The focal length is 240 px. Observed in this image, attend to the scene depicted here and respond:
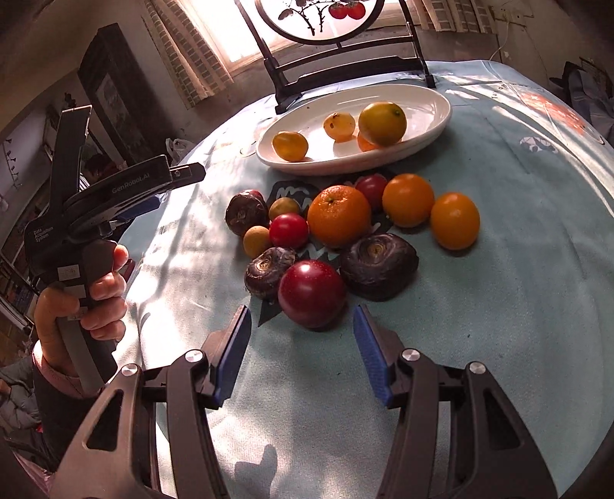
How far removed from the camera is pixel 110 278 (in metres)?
0.136

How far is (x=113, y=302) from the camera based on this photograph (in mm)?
138

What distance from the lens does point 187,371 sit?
66 millimetres

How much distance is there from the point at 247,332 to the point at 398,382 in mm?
75

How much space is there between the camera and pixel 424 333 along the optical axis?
4.42 inches

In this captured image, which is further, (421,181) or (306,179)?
(306,179)

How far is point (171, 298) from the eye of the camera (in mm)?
215

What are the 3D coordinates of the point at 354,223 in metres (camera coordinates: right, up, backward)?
(0.033, 0.017, -0.150)

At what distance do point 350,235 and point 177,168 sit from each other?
145 millimetres

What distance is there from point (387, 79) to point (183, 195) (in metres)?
0.519

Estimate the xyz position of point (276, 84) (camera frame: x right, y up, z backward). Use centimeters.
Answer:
(-6.6, 39.9, -46.3)

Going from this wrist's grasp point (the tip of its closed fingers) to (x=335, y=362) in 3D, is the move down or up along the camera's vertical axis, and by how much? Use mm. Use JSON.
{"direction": "down", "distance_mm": 26}

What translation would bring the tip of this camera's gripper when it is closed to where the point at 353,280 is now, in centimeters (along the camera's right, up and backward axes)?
(2.7, 1.9, -0.4)

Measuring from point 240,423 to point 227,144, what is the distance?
18.62 inches

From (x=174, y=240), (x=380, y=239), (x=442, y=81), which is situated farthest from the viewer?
(x=442, y=81)

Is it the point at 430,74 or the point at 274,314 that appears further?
the point at 430,74

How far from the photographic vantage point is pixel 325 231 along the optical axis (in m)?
0.156

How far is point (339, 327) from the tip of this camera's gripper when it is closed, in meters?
0.022

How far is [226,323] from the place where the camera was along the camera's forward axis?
0.552 feet

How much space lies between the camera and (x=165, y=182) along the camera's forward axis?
0.132 meters

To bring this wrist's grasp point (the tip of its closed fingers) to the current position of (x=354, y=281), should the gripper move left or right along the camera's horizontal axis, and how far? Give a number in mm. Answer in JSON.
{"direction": "right", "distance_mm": 28}

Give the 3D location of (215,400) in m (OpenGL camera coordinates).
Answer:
(-0.029, -0.048, -0.061)

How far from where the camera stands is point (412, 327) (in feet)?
0.387

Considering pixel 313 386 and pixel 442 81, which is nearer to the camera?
pixel 313 386

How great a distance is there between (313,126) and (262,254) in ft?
0.843

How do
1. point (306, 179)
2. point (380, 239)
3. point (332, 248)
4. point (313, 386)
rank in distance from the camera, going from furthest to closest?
point (306, 179) > point (332, 248) > point (380, 239) > point (313, 386)

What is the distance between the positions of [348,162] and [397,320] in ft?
0.421
